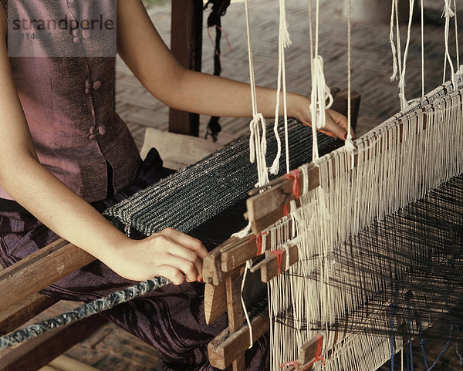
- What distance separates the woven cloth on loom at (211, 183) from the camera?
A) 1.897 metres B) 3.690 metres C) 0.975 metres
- A
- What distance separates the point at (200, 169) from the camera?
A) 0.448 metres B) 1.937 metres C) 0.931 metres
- B
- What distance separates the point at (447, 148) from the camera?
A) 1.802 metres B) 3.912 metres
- A
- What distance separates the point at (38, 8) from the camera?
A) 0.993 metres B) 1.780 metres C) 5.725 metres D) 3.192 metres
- B
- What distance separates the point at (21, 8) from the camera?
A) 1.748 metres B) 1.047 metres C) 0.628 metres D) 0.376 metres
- A
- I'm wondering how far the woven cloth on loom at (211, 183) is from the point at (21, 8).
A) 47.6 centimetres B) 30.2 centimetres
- A
